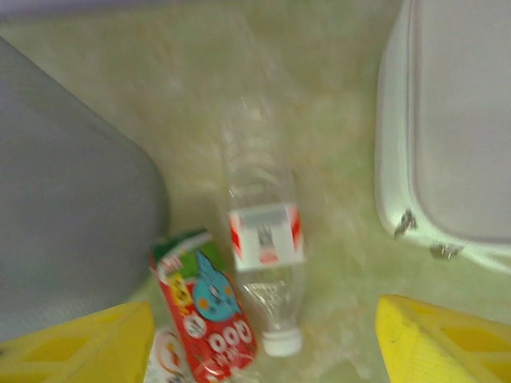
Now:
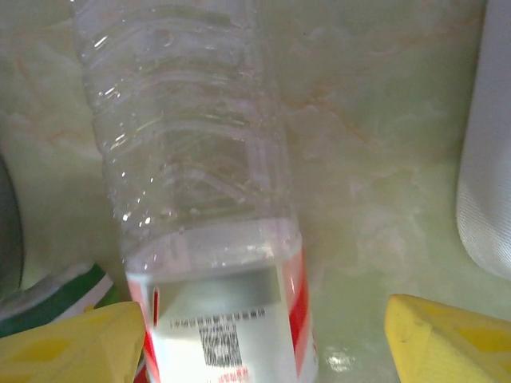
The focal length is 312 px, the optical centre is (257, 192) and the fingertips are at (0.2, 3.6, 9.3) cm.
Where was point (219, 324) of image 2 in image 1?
[264, 228]
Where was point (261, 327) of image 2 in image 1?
[280, 231]
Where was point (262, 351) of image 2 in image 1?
[281, 240]
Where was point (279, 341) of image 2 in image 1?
[287, 238]
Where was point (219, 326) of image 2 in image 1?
[264, 229]
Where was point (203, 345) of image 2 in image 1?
[258, 237]
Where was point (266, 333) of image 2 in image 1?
[282, 233]
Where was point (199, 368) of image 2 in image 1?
[257, 246]
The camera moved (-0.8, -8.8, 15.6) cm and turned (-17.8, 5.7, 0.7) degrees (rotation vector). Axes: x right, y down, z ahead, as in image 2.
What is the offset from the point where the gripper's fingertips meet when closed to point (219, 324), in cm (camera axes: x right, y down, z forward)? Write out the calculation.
In image 1: (264, 228)
Lens distortion: small
Without the rotation = (264, 228) rotated by (17.8, -5.7, -0.7) degrees = (232, 130)
Disparity in y = 130 - 324 = -194 px
Pixels from centre = 130 - 192 = -62 px
Depth = (focal length × move down - pixels from centre × move ahead) / disparity = (312 × (-8.8) - (-62) × 15.6) / (-194) = (-2745.6 - (-967.2)) / (-194) = -1778.4 / (-194) = 9.2 cm
Right of the camera = (x - centre x) × depth / focal length = (219 - 257) × 9.2 / 312 = -1.1 cm
Down from the camera = (y - centre y) × depth / focal length = (324 - 192) × 9.2 / 312 = 3.9 cm
Offset = (right, down, depth) - fingertips = (-1.1, 3.9, 9.2) - (0.2, 3.6, 9.3) = (-1.3, 0.3, -0.1) cm
If I closed now, would that point be between the fingertips? yes
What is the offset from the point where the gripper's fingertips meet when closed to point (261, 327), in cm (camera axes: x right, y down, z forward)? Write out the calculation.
In image 1: (280, 231)
Lens distortion: small
Without the rotation = (280, 231) rotated by (17.8, -5.7, -0.7) degrees = (249, 133)
Disparity in y = 133 - 327 = -194 px
Pixels from centre = 133 - 192 = -59 px
Depth = (focal length × move down - pixels from centre × move ahead) / disparity = (312 × (-8.8) - (-59) × 15.6) / (-194) = (-2745.6 - (-920.4)) / (-194) = -1825.2 / (-194) = 9.4 cm
Right of the camera = (x - centre x) × depth / focal length = (261 - 257) × 9.4 / 312 = 0.1 cm
Down from the camera = (y - centre y) × depth / focal length = (327 - 192) × 9.4 / 312 = 4.1 cm
Offset = (right, down, depth) - fingertips = (0.1, 4.1, 9.4) - (0.2, 3.6, 9.3) = (-0.1, 0.5, 0.1) cm
If I closed now, would that point be between the fingertips? yes
